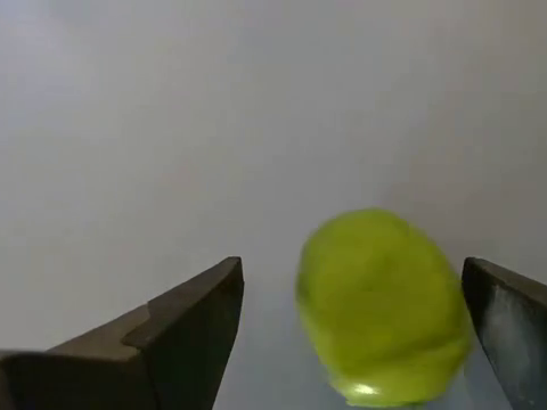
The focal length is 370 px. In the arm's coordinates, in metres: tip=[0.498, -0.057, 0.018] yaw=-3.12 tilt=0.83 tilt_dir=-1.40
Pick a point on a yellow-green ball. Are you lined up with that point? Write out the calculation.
Yellow-green ball: pixel (381, 306)
Where the gripper would land, going straight down: (355, 273)
Offset right in the image ≈ 0.008 m
Offset up in the image ≈ -0.012 m
Image right, in the arm's axes = (cos(yaw), sin(yaw)) = (cos(-3.12), sin(-3.12)) = (-1.000, -0.022)
Image up, in the arm's axes = (-sin(yaw), cos(yaw)) = (0.022, -1.000)
Move = offset right × image right + offset up × image up = 0.008 × (-1.000, -0.022) + (-0.012) × (0.022, -1.000) = (-0.008, 0.012) m
Goal = tip + move = (0.498, -0.057) + (-0.008, 0.012) = (0.490, -0.045) m
Length of the move = √((-0.008)² + 0.012²) = 0.014 m
Lined up (within 0.02 m)? 0.014 < 0.02, so yes
